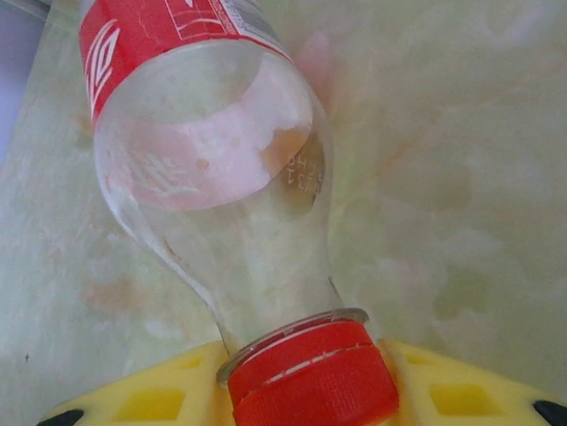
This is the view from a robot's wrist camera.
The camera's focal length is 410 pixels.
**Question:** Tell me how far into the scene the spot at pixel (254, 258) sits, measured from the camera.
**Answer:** 8 centimeters

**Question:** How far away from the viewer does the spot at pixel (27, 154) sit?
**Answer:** 40 centimeters

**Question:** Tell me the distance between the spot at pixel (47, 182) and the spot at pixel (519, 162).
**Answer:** 35 centimeters

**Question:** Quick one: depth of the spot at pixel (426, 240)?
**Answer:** 10 centimeters

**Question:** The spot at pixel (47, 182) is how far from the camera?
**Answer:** 33 centimeters

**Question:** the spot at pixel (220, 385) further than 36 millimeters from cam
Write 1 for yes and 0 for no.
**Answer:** 1

